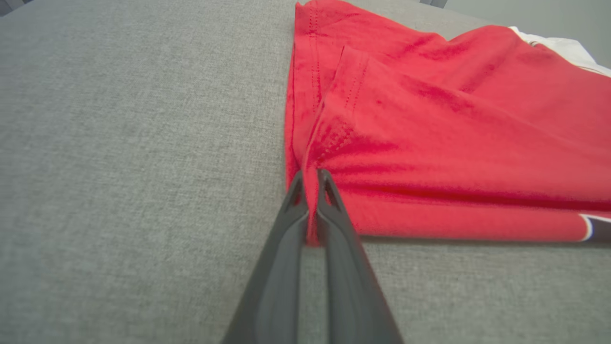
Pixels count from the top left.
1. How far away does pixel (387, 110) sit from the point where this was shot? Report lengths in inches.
Estimated at 5.5 in.
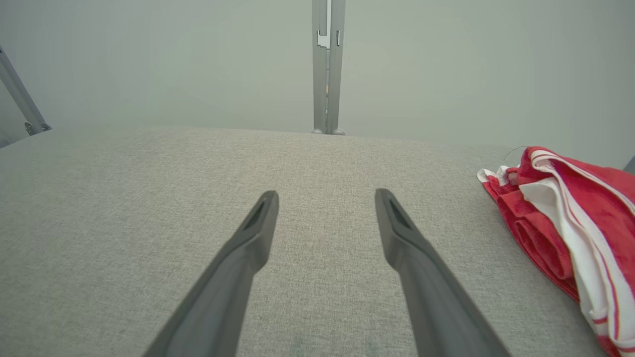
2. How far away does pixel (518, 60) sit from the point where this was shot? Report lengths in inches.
Estimated at 23.4 in.
